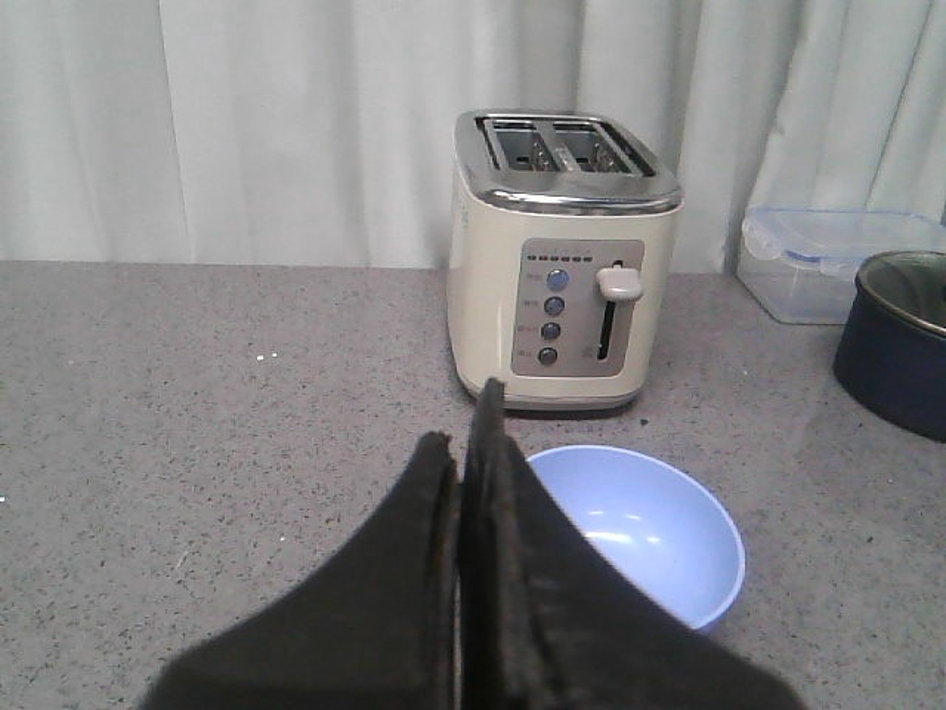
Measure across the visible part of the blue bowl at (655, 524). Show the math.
Physical size ≈ 12.5 cm
Edge pixels: (577, 445), (733, 601)
Size in the image = √((733 - 577)² + (601 - 445)²) = 221 px
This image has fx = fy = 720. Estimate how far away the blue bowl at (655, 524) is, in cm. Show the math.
Depth = focal length × physical size / size in the image = 720 × 12.5 / 221 = 40.7 cm
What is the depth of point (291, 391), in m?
0.57
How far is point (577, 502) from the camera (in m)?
0.44
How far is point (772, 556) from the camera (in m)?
0.45
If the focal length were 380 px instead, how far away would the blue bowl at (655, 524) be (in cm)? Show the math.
Depth = focal length × physical size / size in the image = 380 × 12.5 / 221 = 21.5 cm
